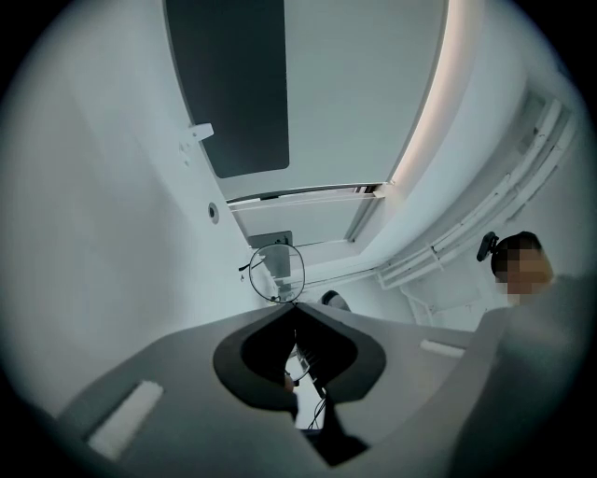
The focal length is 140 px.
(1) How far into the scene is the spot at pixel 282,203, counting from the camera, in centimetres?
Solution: 84.8
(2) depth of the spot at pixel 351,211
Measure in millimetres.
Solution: 1017
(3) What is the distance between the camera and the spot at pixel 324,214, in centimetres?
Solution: 98.9
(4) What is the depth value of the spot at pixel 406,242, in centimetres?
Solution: 135.2
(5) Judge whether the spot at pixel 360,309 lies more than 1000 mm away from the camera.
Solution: Yes.
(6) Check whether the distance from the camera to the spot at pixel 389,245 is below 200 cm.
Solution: Yes.
